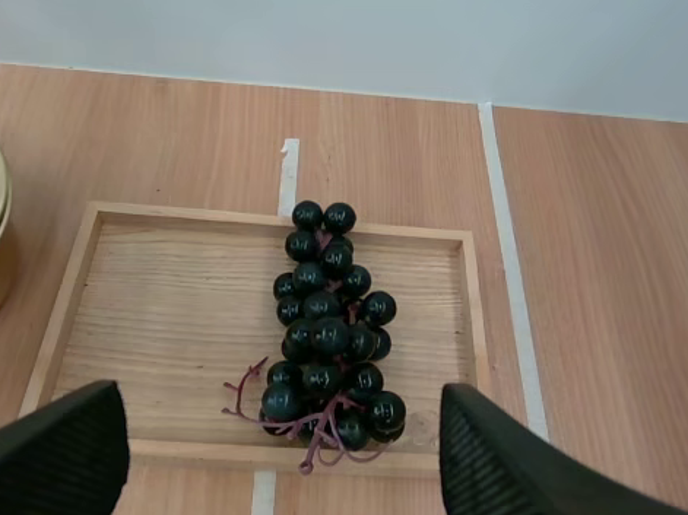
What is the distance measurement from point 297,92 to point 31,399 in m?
0.306

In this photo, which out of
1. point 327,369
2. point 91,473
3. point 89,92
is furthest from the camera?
point 89,92

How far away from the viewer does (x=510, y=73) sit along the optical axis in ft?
1.533

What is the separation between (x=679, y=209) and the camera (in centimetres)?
45.5

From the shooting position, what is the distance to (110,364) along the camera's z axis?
0.338 meters

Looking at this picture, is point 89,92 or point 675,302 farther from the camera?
point 89,92

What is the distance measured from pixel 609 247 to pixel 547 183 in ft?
0.230

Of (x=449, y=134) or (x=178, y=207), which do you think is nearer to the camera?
(x=178, y=207)

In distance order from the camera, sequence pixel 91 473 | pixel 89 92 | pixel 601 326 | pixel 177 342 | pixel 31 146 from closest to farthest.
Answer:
pixel 91 473 → pixel 177 342 → pixel 601 326 → pixel 31 146 → pixel 89 92

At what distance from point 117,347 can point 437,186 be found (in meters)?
0.256

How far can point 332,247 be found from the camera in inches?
13.81

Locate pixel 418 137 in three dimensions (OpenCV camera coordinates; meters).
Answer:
(0.061, -0.099, 0.467)

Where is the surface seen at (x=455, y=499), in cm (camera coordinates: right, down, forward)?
(2.0, 4.4, 10.2)

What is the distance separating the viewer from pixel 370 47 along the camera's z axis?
1.469 ft

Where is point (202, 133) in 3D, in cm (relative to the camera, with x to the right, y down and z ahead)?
(-11.1, -9.8, 44.7)

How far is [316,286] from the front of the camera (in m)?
0.336

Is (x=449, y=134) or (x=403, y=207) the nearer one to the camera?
(x=403, y=207)

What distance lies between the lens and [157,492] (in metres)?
0.312

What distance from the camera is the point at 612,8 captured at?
1.352ft

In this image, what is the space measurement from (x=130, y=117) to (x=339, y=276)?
0.229 m

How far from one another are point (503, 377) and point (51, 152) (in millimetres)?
362

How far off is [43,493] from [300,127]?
39.9 cm

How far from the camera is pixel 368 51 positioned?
1.479ft
